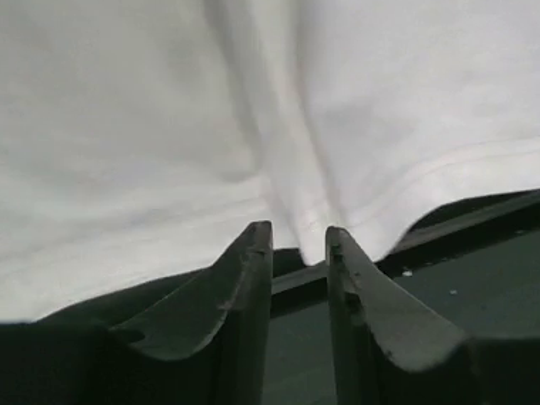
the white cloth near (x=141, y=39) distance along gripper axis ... 48 mm
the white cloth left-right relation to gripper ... left
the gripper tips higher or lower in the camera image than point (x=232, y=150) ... lower
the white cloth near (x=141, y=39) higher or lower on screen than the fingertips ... higher
